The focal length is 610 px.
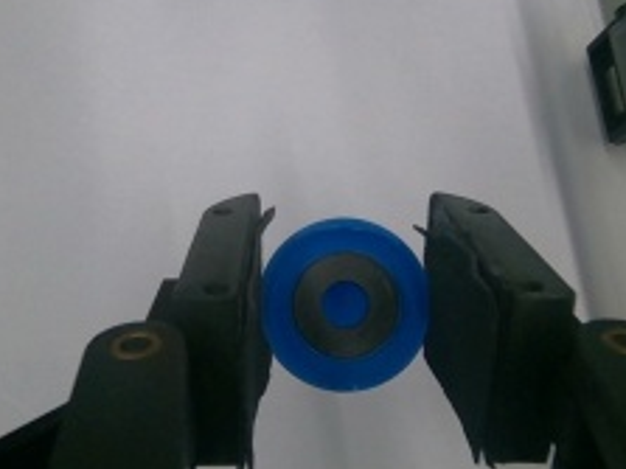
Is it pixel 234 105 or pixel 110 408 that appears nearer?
pixel 110 408

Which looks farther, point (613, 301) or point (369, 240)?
point (613, 301)

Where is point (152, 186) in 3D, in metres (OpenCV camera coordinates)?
(-0.041, -0.012, 0.155)

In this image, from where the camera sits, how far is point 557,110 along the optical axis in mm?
160

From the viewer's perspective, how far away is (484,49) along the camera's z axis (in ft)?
0.533

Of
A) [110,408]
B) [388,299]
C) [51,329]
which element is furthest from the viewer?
[51,329]

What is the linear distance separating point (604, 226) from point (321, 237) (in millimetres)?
99

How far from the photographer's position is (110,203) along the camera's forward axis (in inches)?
6.06

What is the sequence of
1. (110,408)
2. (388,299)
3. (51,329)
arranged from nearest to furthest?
(110,408) → (388,299) → (51,329)

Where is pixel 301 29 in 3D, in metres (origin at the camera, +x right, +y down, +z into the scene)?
(-0.003, -0.055, 0.162)

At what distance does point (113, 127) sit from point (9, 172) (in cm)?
2.9

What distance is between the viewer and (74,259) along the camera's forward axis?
15.1 cm

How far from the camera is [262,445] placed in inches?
5.74

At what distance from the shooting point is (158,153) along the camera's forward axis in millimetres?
156

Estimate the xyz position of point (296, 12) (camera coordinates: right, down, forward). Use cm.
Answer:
(-0.5, -6.0, 16.3)

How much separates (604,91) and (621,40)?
0.71 inches

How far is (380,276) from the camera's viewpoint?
8.8cm

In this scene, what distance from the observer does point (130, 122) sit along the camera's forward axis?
15.7 centimetres

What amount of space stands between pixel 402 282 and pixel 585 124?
99mm

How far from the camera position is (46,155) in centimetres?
15.5

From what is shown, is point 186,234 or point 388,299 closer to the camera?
point 388,299

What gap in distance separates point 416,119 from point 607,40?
0.160 ft

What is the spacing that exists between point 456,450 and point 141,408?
11.0 cm
